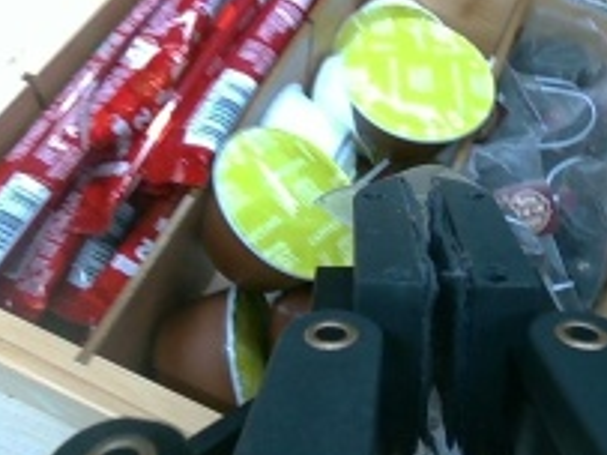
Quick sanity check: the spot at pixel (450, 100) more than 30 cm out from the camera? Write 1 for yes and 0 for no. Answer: 0
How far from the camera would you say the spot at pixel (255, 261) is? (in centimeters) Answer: Close to 18.2 cm.
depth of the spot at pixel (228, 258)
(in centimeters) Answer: That's 19.1 cm.
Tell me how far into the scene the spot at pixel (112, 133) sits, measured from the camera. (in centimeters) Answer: Its depth is about 20.1 cm.
